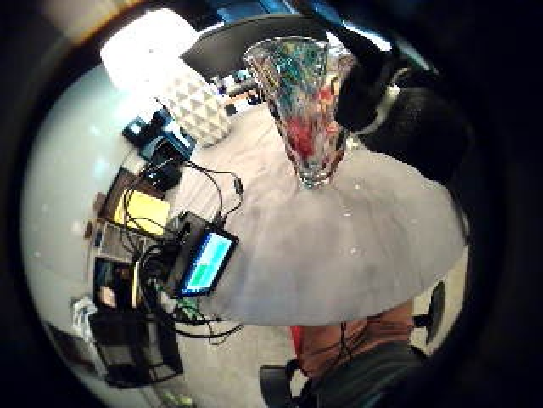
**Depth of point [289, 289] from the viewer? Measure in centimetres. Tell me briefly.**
17.0 centimeters or so.

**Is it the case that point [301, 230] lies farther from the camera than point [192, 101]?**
No.

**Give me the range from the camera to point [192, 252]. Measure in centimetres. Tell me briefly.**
17.9 centimeters from the camera.

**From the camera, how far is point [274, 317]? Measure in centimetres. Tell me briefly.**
Around 15.9 centimeters.

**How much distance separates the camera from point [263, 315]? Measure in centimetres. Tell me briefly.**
Approximately 16.8 centimeters.

